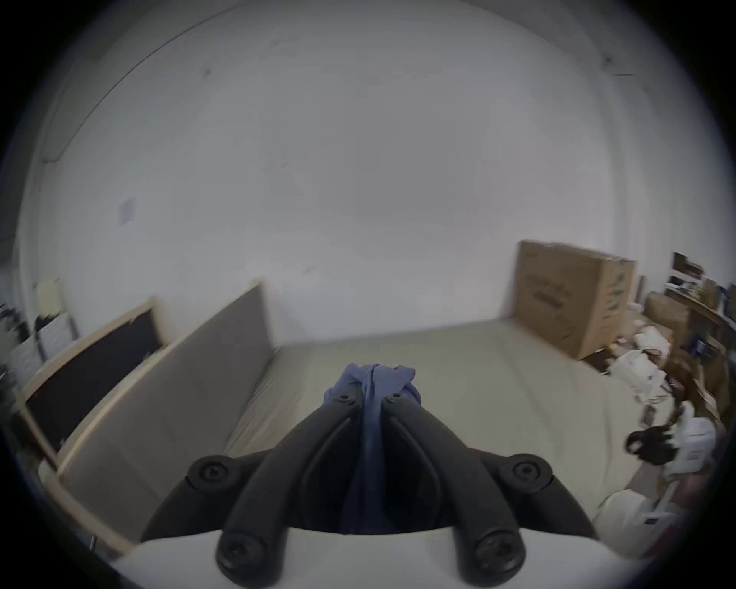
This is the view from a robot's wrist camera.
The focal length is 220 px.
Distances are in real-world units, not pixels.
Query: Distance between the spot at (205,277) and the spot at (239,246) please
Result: about 0.301 metres
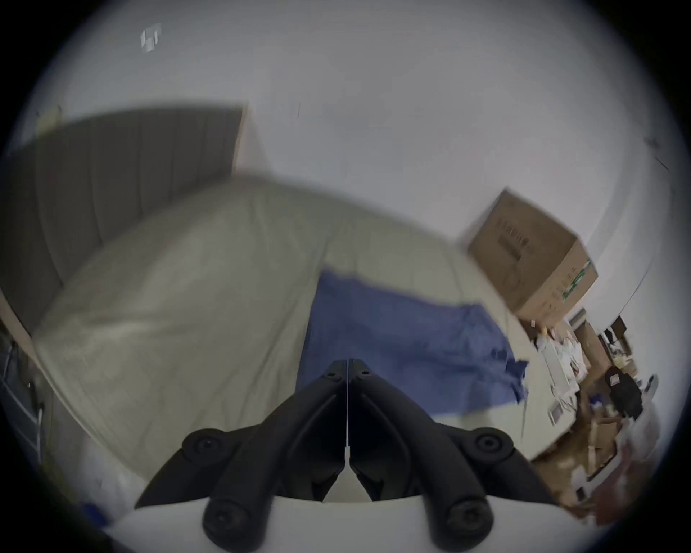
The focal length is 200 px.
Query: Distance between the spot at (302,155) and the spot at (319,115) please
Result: about 0.225 metres
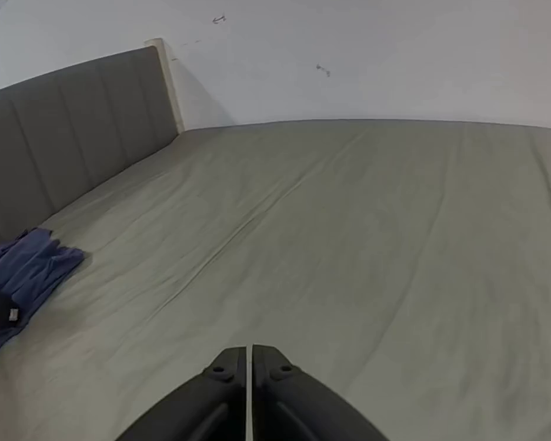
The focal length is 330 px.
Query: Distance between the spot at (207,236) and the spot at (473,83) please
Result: about 0.903 metres
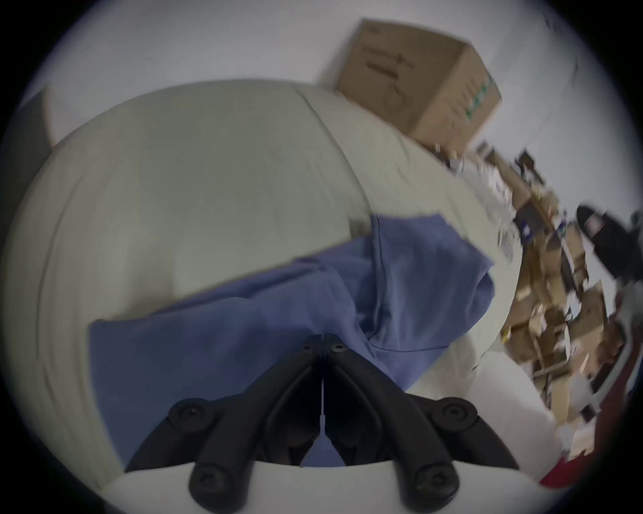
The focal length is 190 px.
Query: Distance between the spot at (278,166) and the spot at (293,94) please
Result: about 0.514 metres
